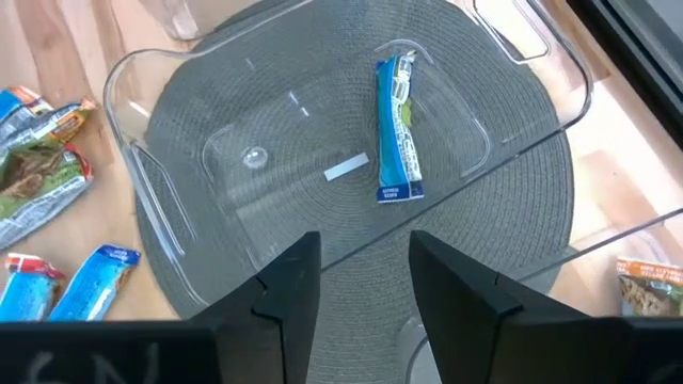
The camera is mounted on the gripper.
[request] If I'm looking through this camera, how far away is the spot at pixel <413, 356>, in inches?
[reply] approx. 10.3 inches
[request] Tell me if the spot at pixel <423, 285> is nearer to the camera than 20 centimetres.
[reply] yes
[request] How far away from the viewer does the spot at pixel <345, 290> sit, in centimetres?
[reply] approx. 27.3 centimetres
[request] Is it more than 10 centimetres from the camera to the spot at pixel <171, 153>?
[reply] yes
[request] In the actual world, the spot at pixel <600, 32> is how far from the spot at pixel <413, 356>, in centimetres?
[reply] approx. 34.1 centimetres
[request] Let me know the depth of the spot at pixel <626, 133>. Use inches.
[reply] approx. 11.9 inches
